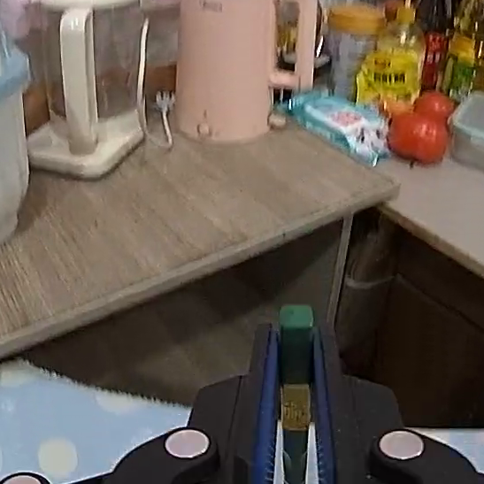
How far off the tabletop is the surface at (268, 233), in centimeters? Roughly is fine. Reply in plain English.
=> The surface at (268, 233) is 3cm above the tabletop.
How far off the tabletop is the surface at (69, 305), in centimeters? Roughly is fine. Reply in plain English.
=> The surface at (69, 305) is 4cm above the tabletop.
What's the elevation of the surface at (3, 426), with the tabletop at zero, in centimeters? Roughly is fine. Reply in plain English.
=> The surface at (3, 426) is 0cm above the tabletop.
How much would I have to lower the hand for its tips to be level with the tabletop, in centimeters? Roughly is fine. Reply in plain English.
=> The tool tip's height over the tabletop is 29cm.
